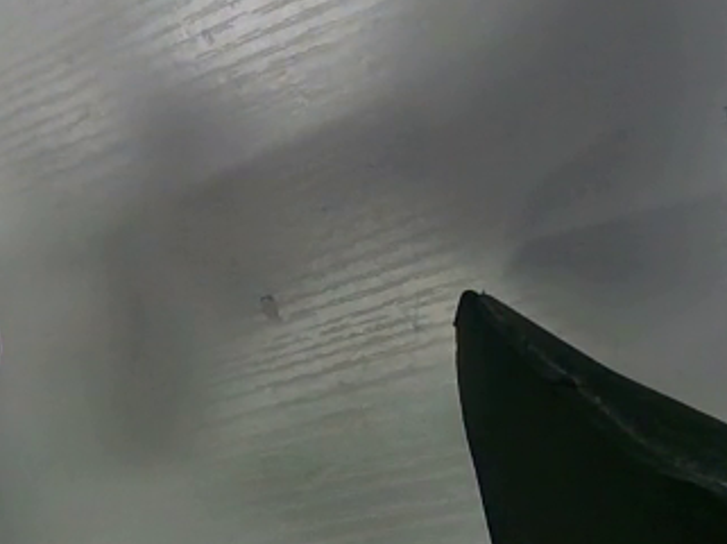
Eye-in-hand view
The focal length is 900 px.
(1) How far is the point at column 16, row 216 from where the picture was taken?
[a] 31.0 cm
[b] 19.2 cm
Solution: [b] 19.2 cm
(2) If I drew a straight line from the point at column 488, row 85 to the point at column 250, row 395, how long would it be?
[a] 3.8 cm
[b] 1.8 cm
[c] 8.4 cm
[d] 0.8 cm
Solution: [c] 8.4 cm
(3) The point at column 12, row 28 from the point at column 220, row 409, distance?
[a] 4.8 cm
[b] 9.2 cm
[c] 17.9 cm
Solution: [b] 9.2 cm
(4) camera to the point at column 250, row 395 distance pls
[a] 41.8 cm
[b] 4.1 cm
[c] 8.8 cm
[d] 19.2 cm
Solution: [d] 19.2 cm
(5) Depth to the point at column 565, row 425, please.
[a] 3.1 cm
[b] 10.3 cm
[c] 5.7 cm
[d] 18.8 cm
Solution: [b] 10.3 cm
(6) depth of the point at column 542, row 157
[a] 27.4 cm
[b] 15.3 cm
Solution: [b] 15.3 cm
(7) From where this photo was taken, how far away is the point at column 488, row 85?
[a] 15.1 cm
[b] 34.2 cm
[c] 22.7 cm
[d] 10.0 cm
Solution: [a] 15.1 cm
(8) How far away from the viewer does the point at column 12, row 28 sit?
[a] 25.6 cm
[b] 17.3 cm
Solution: [b] 17.3 cm
